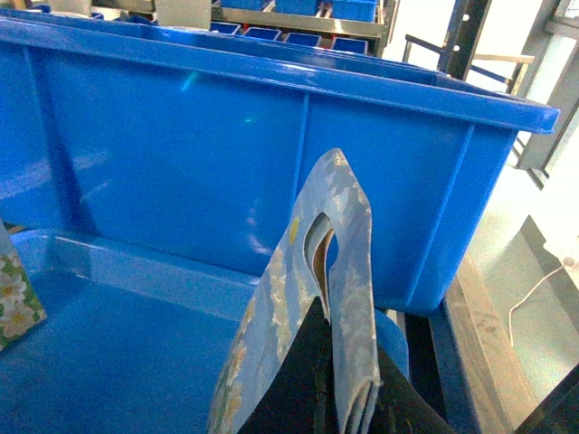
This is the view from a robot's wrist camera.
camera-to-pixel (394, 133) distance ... 22.4 centimetres.
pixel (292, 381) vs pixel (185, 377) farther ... Pixel (185, 377).
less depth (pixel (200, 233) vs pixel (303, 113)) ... Pixel (303, 113).
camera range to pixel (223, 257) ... 29.3 centimetres.
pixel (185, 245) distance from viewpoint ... 29.6 centimetres.
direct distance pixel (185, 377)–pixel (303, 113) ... 18.9 centimetres.
